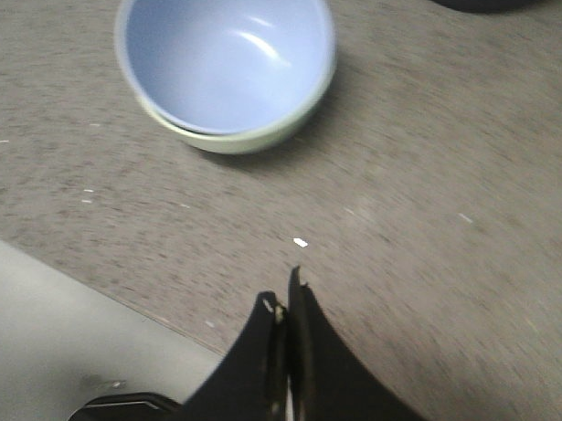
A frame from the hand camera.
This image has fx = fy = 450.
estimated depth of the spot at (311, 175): 0.316 metres.
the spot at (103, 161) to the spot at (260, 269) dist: 0.146 metres.
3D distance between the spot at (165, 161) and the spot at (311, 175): 0.107 metres.
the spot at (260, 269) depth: 0.292 metres.
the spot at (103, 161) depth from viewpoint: 0.333 metres.
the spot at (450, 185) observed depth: 0.305 metres.
